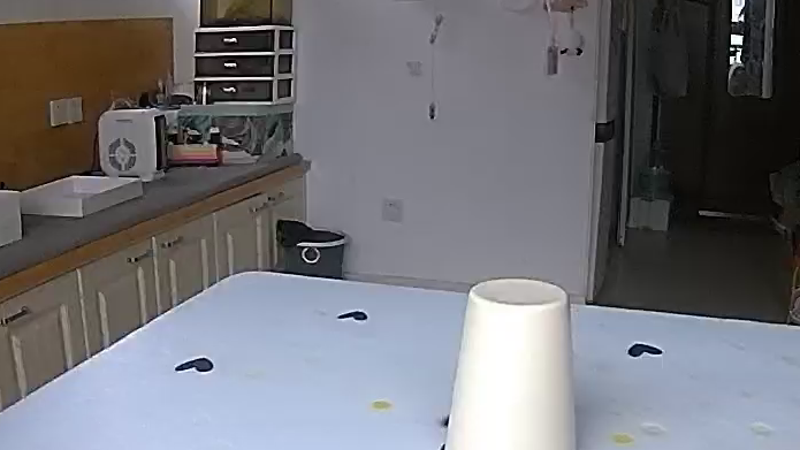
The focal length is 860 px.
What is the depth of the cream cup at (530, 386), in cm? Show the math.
Real size ≈ 6.5 cm
Endpoints: (452, 386), (573, 386)
Size in pixels = 573 - 452 = 121 px
Depth = focal length * real size / size in pixels = 860 * 6.5 / 121 = 46.2 cm
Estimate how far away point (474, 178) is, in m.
2.951
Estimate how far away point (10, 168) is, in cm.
225.3
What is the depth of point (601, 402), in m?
0.579
